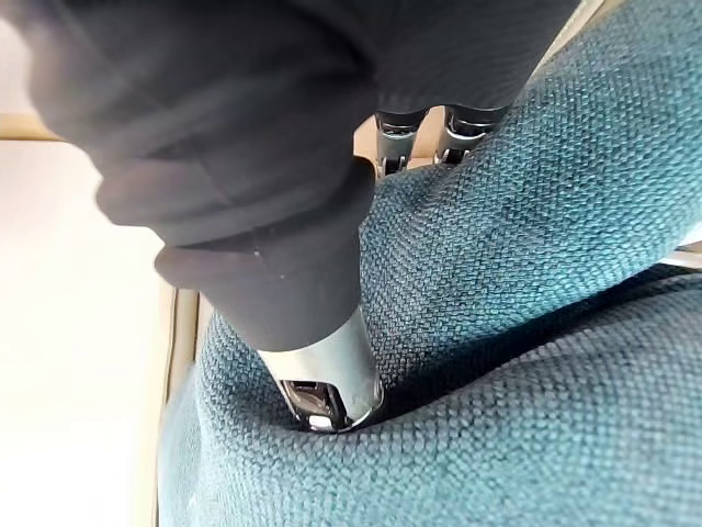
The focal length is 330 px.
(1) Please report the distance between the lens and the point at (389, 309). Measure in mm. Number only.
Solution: 85
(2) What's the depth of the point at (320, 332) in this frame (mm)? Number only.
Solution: 63
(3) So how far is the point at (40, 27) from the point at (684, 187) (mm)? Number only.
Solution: 106
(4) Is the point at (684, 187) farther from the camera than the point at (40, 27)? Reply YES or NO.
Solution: YES
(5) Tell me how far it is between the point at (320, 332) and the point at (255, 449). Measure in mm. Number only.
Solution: 29
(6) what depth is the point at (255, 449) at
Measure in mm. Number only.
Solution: 67
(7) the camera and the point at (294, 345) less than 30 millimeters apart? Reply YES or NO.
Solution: NO
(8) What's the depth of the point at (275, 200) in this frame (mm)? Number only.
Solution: 47
